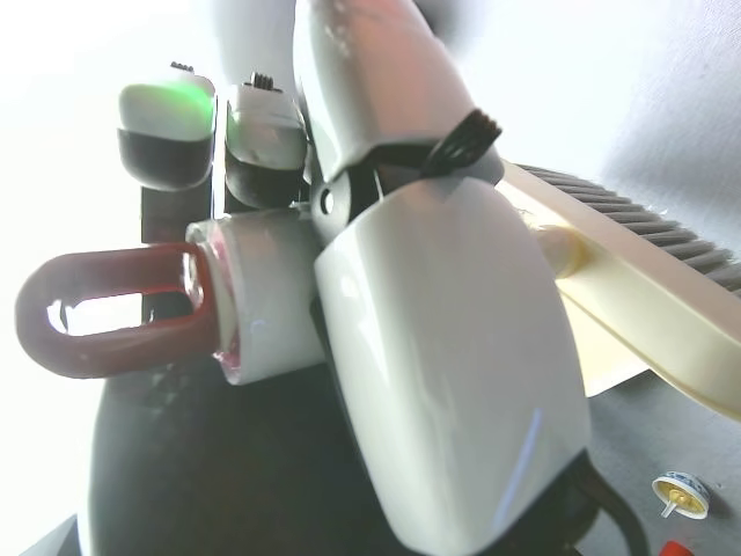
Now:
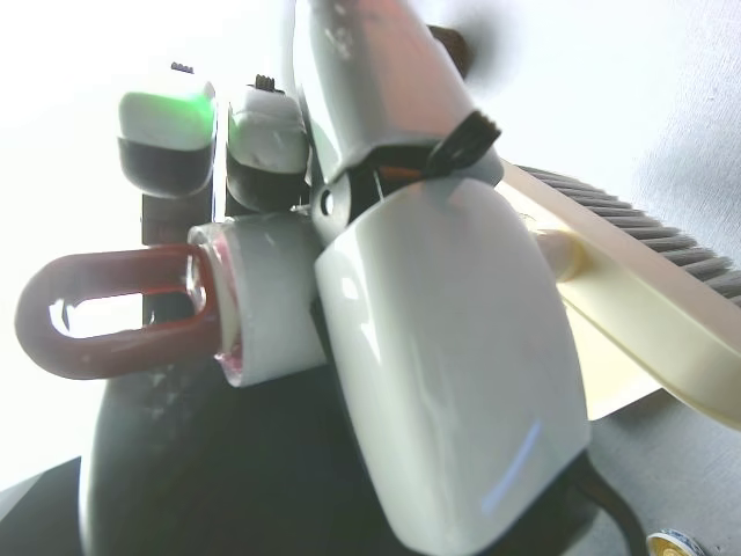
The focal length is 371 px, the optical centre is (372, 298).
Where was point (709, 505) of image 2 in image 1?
[708, 451]
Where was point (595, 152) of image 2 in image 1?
[577, 132]
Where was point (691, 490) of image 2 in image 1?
[692, 439]
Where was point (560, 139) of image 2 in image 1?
[538, 119]
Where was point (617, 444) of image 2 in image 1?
[620, 402]
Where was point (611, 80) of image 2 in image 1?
[589, 55]
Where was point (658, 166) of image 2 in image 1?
[645, 147]
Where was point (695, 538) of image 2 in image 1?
[697, 477]
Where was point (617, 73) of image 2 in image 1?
[595, 47]
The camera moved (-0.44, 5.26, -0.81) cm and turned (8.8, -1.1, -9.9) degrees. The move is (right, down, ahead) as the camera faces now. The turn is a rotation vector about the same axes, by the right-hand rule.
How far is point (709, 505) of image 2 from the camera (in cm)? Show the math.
Same point in image 1: (708, 451)
Lens distortion: too large to triangulate
Estimated depth ≈ 25.1 cm
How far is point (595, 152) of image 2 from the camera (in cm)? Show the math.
Same point in image 1: (577, 132)
Lens distortion: too large to triangulate
Estimated depth ≈ 23.7 cm
